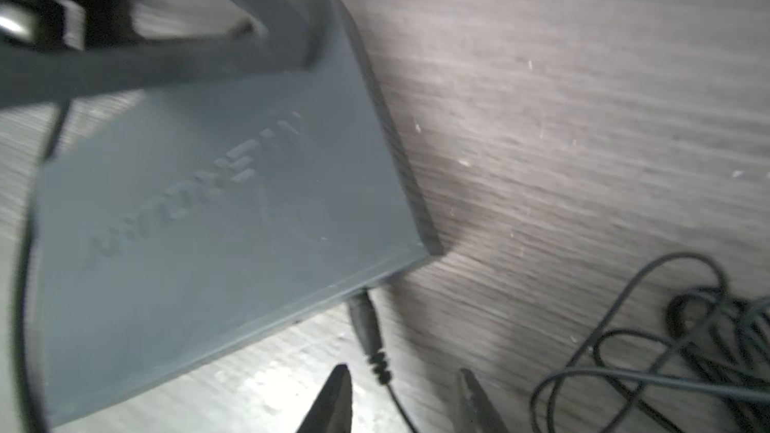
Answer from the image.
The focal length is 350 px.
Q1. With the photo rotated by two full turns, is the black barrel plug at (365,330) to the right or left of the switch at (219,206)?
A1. right

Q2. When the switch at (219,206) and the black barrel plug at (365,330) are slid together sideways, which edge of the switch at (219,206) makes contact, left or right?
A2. right

